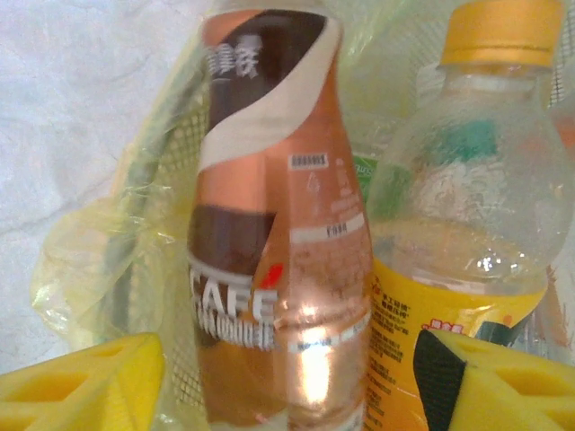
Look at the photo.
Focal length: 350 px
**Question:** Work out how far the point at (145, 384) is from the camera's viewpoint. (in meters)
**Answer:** About 0.083 m from the camera.

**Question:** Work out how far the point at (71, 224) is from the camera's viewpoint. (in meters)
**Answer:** About 0.410 m from the camera.

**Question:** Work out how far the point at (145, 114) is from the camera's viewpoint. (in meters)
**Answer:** About 0.424 m from the camera.

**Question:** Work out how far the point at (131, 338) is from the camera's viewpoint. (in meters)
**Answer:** About 0.086 m from the camera.

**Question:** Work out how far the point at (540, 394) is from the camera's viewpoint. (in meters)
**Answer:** About 0.068 m from the camera.

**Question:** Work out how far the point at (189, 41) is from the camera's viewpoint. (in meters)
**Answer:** About 0.434 m from the camera.

